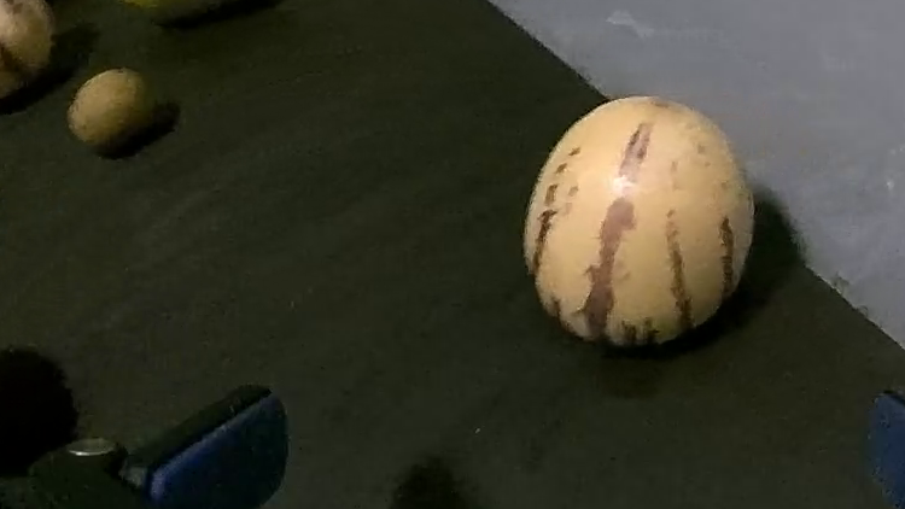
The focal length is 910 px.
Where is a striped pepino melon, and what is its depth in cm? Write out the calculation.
Position in the image: (638, 239)
Opposite edges: (610, 345), (671, 102)
Span in the image = sqrt((671 - 610)^2 + (345 - 102)^2) = 251 px
Physical span: about 5.2 cm
Depth = focal length * physical span / span in the image = 910 * 5.2 / 251 = 18.9 cm
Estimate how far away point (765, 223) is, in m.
0.230
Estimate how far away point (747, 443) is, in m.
0.186
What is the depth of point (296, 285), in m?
0.232
